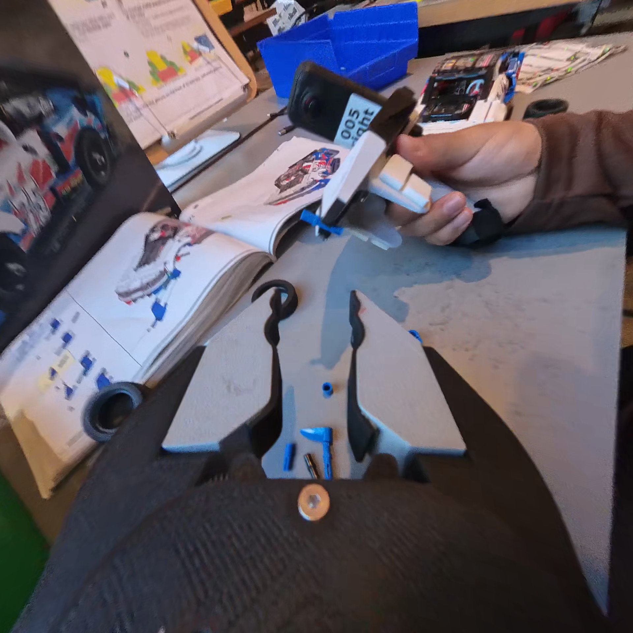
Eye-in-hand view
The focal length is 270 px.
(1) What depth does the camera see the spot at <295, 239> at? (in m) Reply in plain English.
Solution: Close to 0.314 meters.
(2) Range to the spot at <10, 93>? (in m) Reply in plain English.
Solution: It's about 0.241 meters away.
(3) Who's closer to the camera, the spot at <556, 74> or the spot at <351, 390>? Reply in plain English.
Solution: Going with the spot at <351, 390>.
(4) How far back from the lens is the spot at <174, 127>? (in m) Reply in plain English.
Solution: That's 0.417 meters.
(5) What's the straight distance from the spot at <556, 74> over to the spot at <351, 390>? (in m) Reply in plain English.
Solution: Estimated: 0.636 meters.
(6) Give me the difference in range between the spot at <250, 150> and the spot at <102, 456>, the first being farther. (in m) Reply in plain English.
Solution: By about 0.447 meters.
